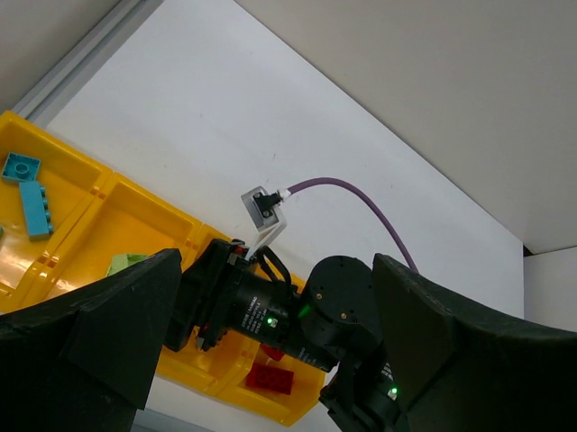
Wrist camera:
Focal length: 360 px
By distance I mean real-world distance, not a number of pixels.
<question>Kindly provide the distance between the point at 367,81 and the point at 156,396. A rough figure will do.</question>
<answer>70 cm</answer>
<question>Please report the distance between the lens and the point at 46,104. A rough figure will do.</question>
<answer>47 cm</answer>
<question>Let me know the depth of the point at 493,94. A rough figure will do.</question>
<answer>69 cm</answer>
